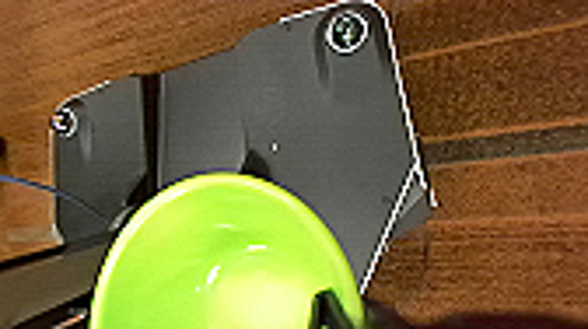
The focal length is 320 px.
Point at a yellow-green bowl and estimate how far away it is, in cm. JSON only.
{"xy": [229, 257], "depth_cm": 17.3}
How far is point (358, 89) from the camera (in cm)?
42.6
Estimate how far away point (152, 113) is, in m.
0.574
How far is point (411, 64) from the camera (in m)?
0.694
